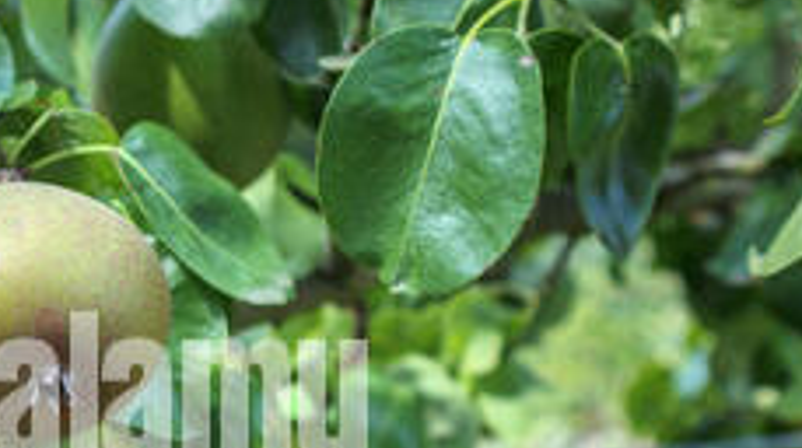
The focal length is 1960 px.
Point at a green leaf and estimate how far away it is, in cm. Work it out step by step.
Position in the image: (432, 155)
Edges: (393, 285), (467, 40)
Apparent size = √((467 - 393)² + (285 - 40)²) = 256 px
Actual size ≈ 6.8 cm
Distance from the camera = focal length × actual size / apparent size = 1960 × 6.8 / 256 = 52.1 cm
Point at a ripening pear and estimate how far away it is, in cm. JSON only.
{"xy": [33, 292], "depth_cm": 48.3}
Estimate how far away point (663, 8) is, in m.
0.61
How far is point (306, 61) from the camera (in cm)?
60.5
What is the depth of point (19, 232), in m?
0.49
